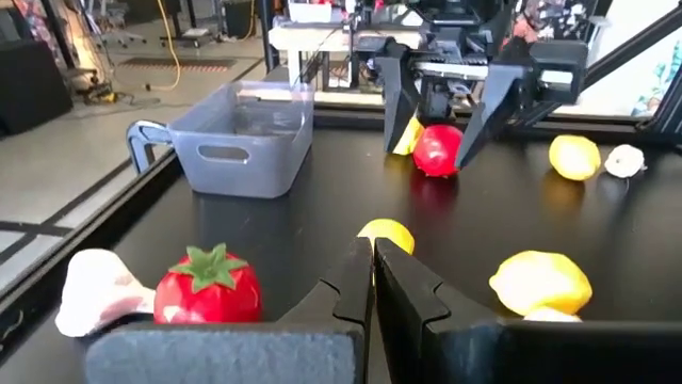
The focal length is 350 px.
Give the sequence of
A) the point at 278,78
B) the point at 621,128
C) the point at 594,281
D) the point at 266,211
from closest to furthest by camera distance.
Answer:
the point at 594,281 < the point at 266,211 < the point at 621,128 < the point at 278,78

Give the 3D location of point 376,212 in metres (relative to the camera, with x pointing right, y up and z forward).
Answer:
(0.037, -0.020, 0.381)

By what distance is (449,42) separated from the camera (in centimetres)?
25.6

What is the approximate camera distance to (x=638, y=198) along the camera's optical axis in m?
0.407

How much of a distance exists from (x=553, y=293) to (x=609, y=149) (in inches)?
15.69

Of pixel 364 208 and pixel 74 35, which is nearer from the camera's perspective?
pixel 364 208

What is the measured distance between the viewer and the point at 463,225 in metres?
0.364

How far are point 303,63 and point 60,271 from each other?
1475 mm

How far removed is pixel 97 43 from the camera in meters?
3.944

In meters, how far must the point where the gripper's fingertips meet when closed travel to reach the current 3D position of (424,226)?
0.264

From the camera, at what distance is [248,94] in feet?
1.747

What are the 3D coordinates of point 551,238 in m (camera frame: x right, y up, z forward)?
(0.211, -0.044, 0.347)

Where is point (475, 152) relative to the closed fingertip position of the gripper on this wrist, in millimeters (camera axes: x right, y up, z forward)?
(91, 52, 153)

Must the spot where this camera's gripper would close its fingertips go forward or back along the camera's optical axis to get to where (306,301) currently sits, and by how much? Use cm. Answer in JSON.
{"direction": "back", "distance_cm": 4.4}

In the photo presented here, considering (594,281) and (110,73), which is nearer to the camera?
(594,281)

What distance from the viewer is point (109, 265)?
0.248 m

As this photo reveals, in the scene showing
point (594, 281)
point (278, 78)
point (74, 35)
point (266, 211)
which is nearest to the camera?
point (594, 281)

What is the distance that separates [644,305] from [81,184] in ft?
8.213

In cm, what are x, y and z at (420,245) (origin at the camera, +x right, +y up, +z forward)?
(7.5, -5.0, 33.6)

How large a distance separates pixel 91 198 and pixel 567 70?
7.456 ft

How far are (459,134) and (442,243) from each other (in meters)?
0.161

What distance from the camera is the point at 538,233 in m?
0.353

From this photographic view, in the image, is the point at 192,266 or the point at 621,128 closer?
the point at 192,266

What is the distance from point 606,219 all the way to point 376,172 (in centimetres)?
26.5

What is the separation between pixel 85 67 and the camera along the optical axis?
3511mm

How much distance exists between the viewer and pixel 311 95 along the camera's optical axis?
0.517 meters

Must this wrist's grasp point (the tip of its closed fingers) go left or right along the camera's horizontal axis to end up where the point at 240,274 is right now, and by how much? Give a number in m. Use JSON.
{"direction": "left", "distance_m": 0.079}
